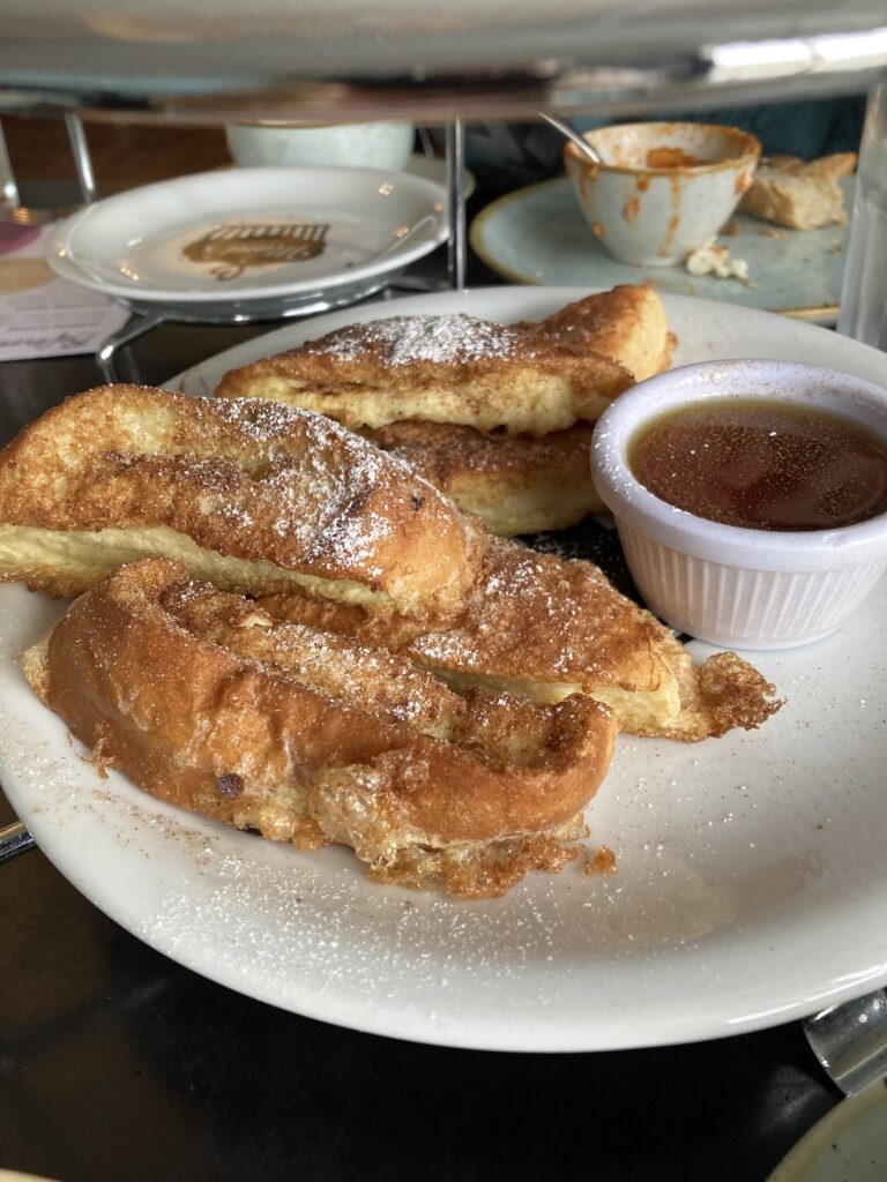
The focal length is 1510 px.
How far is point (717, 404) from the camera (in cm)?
48.4
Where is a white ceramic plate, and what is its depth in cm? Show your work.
Location: (250, 236)
Opposite edges: (47, 256), (445, 214)
Apparent span = sqrt((445 - 47)^2 + (256 - 214)^2) = 400 px
Actual span: about 17.0 cm
Distance from the camera = focal length * actual span / apparent span = 1510 * 17.0 / 400 = 64.2 cm
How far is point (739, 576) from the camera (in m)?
0.438
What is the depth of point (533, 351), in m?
0.498
